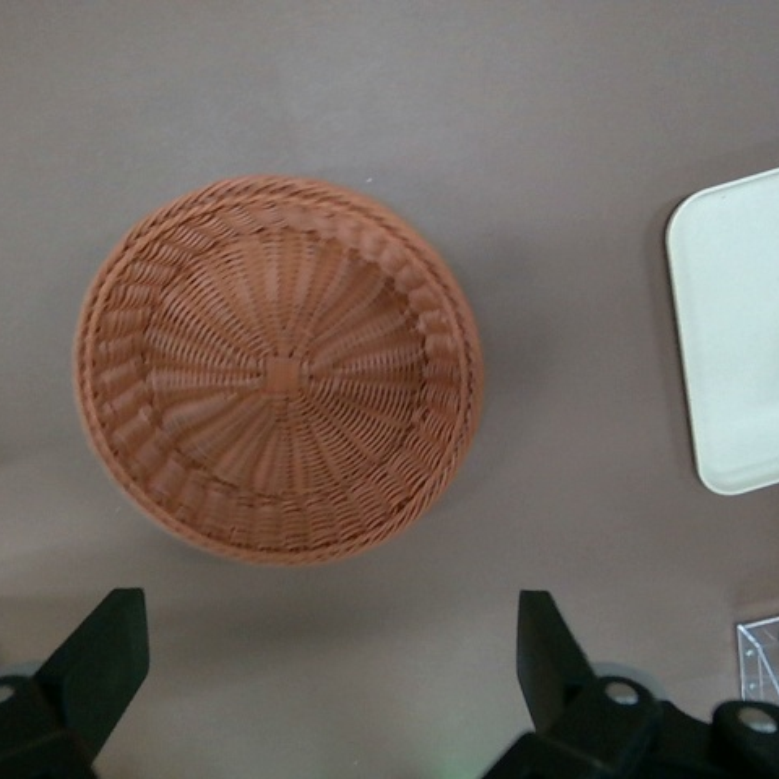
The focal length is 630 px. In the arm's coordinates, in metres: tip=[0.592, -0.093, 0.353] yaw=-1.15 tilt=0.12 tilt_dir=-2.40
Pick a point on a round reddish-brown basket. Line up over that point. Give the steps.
Round reddish-brown basket: pixel (279, 348)
Where the gripper would land: (348, 343)
Error right in the picture ≈ -0.053 m
Error up in the picture ≈ -0.003 m
Picture right, in the arm's axes = (cos(yaw), sin(yaw)) = (cos(-1.15), sin(-1.15)) = (0.408, -0.913)
Picture up, in the arm's axes = (-sin(yaw), cos(yaw)) = (0.913, 0.408)
Move = error right × picture right + error up × picture up = -0.053 × (0.408, -0.913) + (-0.003) × (0.913, 0.408) = (-0.024, 0.047) m
Goal = tip + move = (0.592, -0.093) + (-0.024, 0.047) = (0.568, -0.046) m
Distance to move = √((-0.024)² + 0.047²) = 0.053 m
Lined up before moving (within 0.02 m)? 0.053 ≥ 0.02, so no
